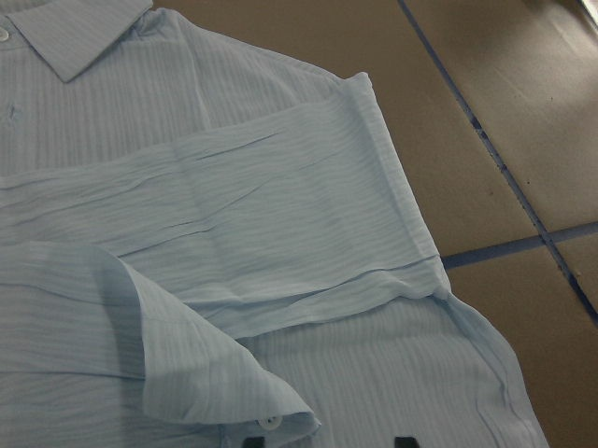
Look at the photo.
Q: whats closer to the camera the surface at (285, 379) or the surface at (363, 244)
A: the surface at (285, 379)
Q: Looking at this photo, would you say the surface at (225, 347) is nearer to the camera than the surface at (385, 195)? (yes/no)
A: yes
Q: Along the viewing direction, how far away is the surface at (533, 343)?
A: 31.3 centimeters
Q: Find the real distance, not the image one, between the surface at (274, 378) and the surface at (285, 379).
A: 1.5 centimeters
